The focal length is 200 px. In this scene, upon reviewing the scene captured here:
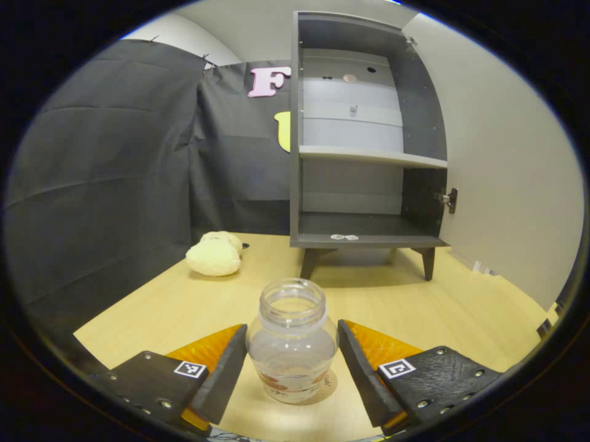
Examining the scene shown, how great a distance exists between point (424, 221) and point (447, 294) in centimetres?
15.1

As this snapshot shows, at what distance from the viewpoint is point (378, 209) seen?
0.380 meters

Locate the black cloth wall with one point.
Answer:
(106, 184)

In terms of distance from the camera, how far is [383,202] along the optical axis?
1.229ft

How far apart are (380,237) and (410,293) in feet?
0.408

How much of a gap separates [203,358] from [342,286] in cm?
25.5

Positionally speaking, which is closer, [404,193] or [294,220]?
[294,220]

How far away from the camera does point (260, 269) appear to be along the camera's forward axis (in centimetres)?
34.8

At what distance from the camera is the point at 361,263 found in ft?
1.222

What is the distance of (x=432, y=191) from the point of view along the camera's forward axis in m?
0.257

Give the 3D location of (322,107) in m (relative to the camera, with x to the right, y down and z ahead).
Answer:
(0.055, -0.245, 0.314)

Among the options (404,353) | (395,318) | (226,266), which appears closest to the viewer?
(404,353)

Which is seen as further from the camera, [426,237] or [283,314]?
[426,237]

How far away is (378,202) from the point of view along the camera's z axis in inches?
14.75

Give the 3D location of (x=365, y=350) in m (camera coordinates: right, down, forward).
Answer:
(0.042, 0.084, 0.084)

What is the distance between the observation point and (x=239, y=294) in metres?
0.265

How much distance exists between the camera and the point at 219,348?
0.087m

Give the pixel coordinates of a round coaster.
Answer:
(327,388)

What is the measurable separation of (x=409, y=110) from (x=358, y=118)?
11.1 centimetres
